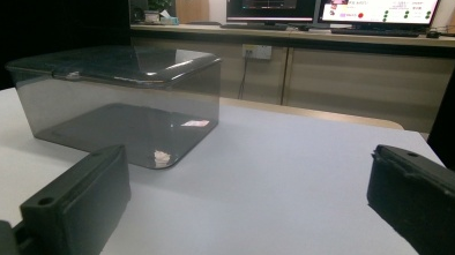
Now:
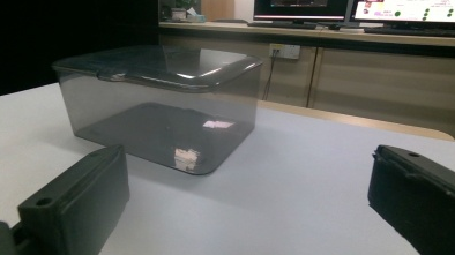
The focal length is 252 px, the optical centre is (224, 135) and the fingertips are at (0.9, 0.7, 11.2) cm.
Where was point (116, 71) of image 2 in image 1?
[72, 70]
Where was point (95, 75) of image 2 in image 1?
[50, 74]
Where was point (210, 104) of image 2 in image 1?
[168, 100]
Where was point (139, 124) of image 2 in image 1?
[99, 122]
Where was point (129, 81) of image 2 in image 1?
[85, 79]
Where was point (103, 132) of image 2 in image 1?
[64, 133]
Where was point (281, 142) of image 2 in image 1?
[244, 136]
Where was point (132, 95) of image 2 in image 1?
[92, 94]
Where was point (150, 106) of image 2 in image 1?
[116, 107]
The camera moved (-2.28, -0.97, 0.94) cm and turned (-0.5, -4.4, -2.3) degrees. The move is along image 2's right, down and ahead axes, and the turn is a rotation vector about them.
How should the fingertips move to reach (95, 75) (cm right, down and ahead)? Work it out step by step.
In image 1: (50, 74)
Lens distortion: small
Corrected for the turn = (50, 74) rotated by (0.5, 4.4, 2.3) degrees = (79, 68)
Shift in x = 79 − 95 = -16 px
Pixels from centre = 79 − 224 = -145 px
Depth = (focal length × move right − pixels from centre × move ahead) ÷ shift = (252 × (-2.28) − (-145) × 0.94) ÷ (-16) = (-574.56 − (-136.3)) ÷ (-16) = -438.26 ÷ (-16) = 27.4 cm
Right of the camera ≈ -14.2 cm
Down from the camera ≈ -6.6 cm
From the fingertips = (right, down, depth) − fingertips = (-14.2, -6.6, 27.4) − (0.9, 0.7, 11.2) = (-15.1, -7.3, 16.2) cm
If I closed now, would that point be between the fingertips? no
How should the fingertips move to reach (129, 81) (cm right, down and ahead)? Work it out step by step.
In image 1: (85, 79)
Lens distortion: small, but the shift is too small to rely on once the turn is undone
Depth by eye ≈ 25.5 cm
Right of the camera = (x − centre x) × depth ÷ focal length = (129 − 224) × 25.5 ÷ 252 = -9.6 cm
Down from the camera = (y − centre y) × depth ÷ focal length = (81 − 135) × 25.5 ÷ 252 = -5.5 cm
From the fingertips = (right, down, depth) − fingertips = (-9.6, -5.5, 25.5) − (0.9, 0.7, 11.2) = (-10.5, -6.2, 14.3) cm
If I closed now, would that point be between the fingertips? no
